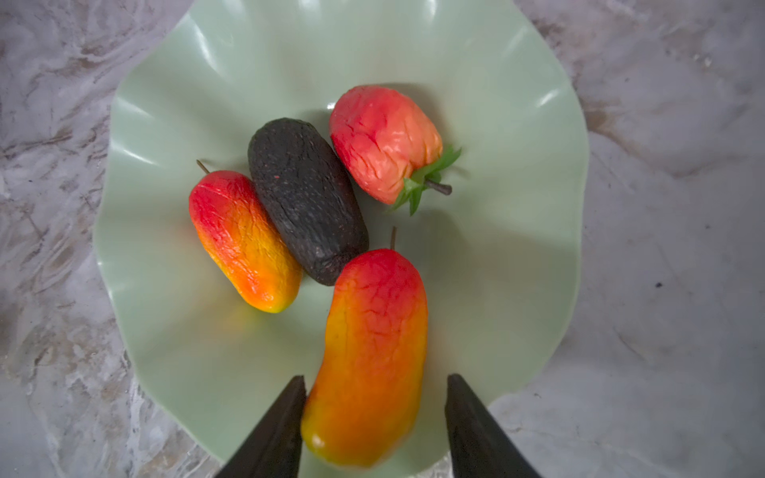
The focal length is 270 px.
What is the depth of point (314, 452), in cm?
8.0
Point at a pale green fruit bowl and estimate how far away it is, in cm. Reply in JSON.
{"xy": [253, 62], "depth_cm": 15.4}
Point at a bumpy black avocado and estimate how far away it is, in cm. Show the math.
Pixel: (301, 180)
Edge pixels: (271, 220), (347, 175)
Span in pixels = √((347 - 271)² + (220 - 175)²) = 88 px
Actual span ≈ 4.4 cm
Depth = focal length × actual span / span in pixels = 270 × 4.4 / 88 = 13.5 cm
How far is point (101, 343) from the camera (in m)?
0.202
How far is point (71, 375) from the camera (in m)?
0.203
